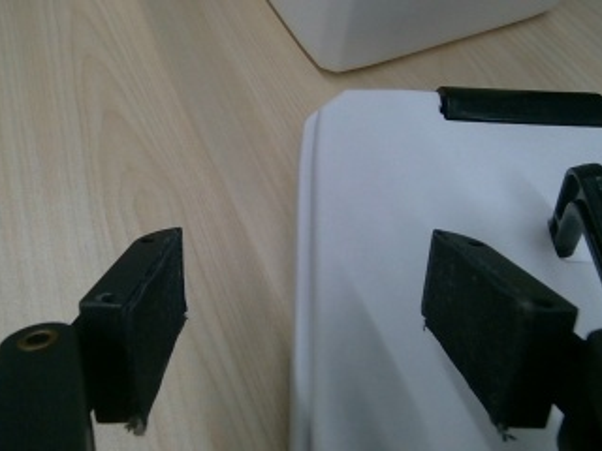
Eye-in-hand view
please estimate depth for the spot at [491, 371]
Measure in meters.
0.08 m from the camera.

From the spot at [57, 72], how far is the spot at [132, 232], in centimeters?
11 cm

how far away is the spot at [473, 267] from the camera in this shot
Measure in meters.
Maybe 0.08 m.

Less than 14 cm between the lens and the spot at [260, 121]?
no

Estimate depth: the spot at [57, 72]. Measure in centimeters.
20 cm from the camera.

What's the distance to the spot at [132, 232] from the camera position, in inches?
Looks like 7 in.

